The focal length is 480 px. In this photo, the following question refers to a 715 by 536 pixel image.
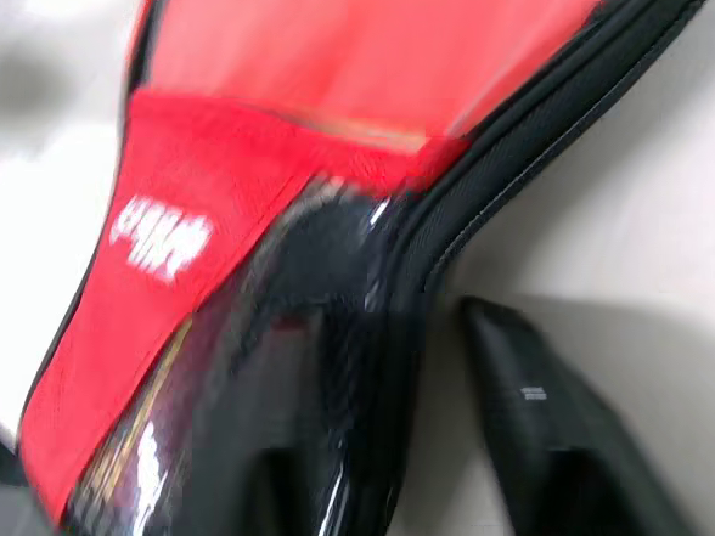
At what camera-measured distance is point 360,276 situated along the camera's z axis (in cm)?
8.7

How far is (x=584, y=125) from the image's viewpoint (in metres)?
0.08

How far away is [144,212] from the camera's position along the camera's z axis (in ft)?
0.41

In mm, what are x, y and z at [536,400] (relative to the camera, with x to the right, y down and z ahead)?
(25, 19, 67)

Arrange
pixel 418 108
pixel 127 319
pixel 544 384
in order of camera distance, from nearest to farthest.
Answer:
pixel 544 384
pixel 418 108
pixel 127 319

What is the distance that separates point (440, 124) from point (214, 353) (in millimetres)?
66

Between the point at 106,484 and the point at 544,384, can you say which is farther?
the point at 106,484

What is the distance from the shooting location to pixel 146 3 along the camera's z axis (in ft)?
0.56

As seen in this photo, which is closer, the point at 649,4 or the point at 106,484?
the point at 649,4

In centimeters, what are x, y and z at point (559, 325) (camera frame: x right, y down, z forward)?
(4.0, 1.1, 9.5)

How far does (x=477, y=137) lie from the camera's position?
0.263 ft

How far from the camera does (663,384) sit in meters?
0.09

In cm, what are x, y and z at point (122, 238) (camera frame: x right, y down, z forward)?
(-6.4, -0.8, 12.6)

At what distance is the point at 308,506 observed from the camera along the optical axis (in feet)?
0.22

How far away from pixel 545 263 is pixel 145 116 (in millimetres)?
113

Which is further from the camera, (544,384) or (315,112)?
(315,112)

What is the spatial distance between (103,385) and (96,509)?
29 mm

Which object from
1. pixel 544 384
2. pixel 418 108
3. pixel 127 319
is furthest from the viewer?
pixel 127 319

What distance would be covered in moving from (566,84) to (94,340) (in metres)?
0.12

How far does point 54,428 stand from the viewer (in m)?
0.12

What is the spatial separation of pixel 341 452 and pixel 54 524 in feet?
0.28

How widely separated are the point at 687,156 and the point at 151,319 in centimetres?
12.2

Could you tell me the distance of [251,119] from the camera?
0.11m
